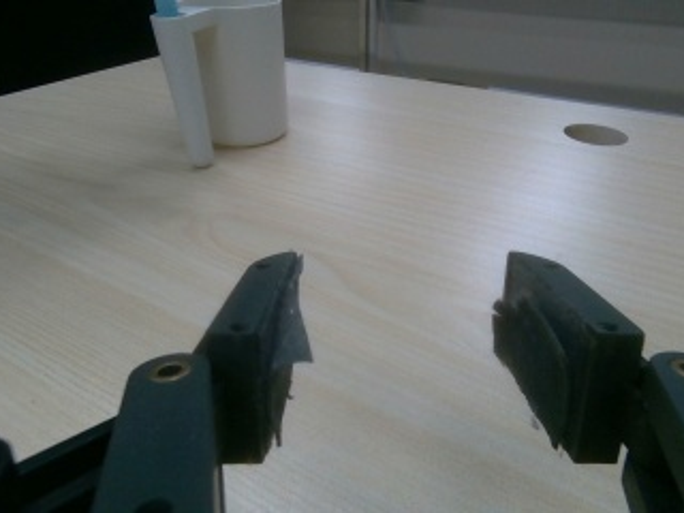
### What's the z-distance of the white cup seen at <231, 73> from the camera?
0.321 metres.

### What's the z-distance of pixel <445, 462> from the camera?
0.148 metres.

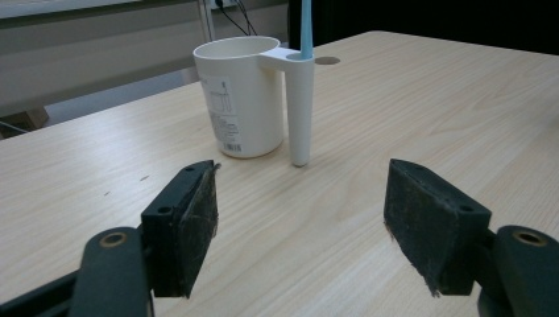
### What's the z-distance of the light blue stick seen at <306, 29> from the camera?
0.194 metres.

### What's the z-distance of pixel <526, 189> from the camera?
0.219 metres.

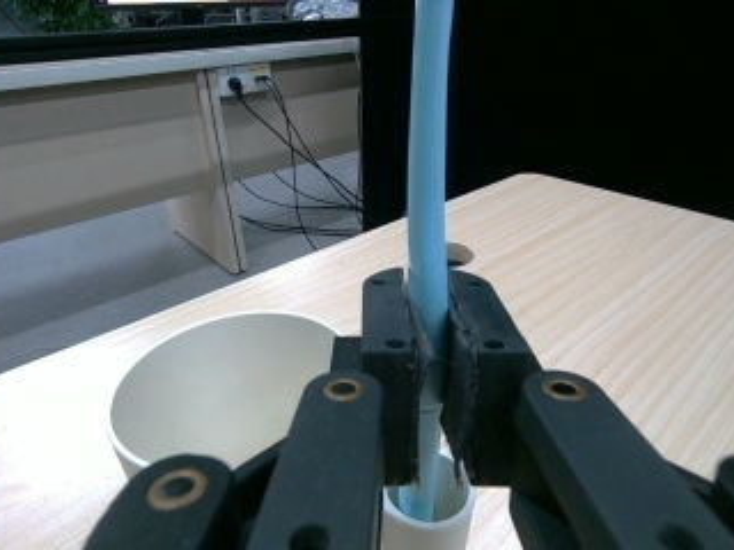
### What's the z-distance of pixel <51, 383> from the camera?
0.302 metres.

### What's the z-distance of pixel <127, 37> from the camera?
0.854 metres.

